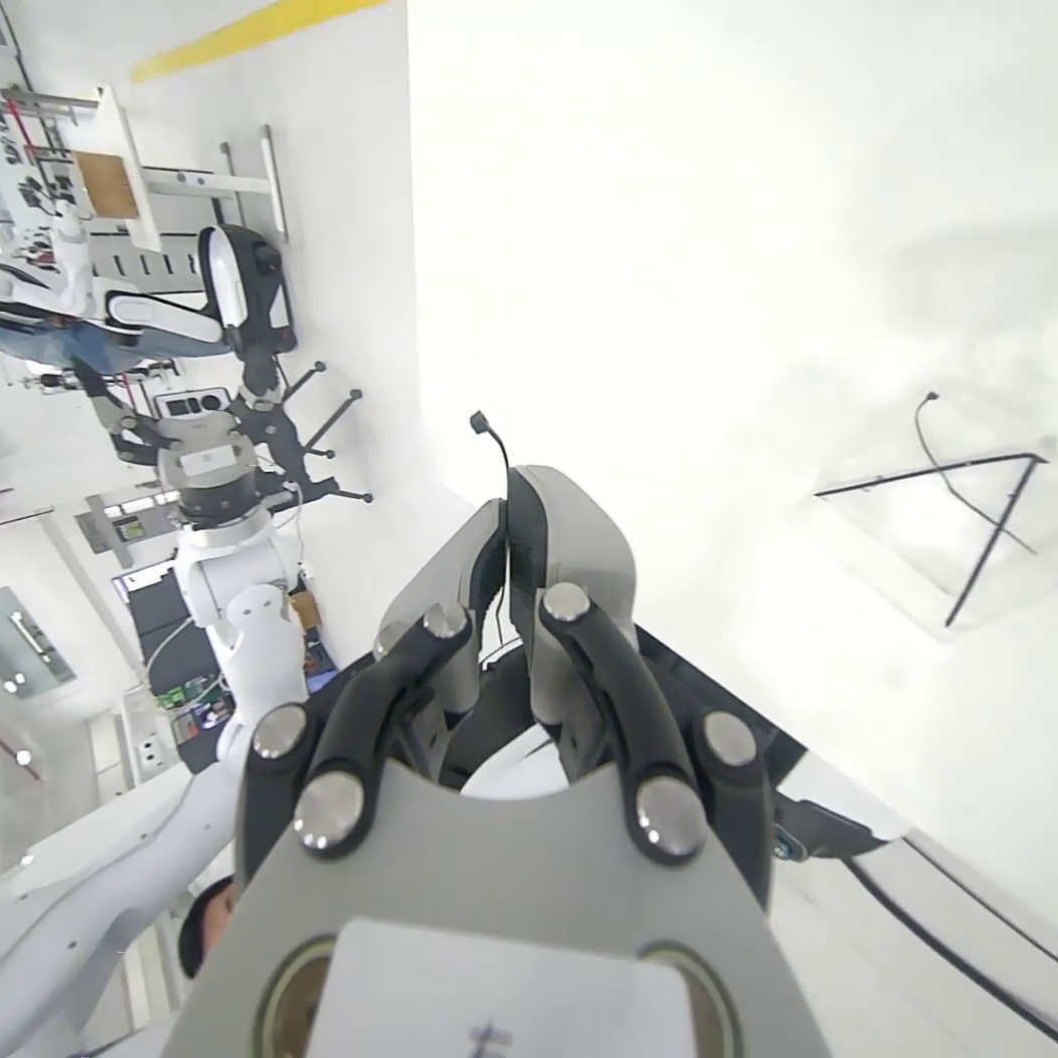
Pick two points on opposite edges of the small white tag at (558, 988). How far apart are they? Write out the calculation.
True size: about 3.5 cm
Edge pixels: (325, 988), (685, 988)
Size in the image = 685 - 325 = 360 px
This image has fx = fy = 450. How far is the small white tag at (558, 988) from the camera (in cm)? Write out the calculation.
Distance from the camera = focal length * true size / size in the image = 450 * 3.5 / 360 = 4.4 cm
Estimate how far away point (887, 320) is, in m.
0.224
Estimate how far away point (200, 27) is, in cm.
227.9
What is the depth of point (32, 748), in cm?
480.2
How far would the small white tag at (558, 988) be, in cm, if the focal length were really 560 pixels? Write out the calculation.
Distance from the camera = focal length * true size / size in the image = 560 * 3.5 / 360 = 5.4 cm
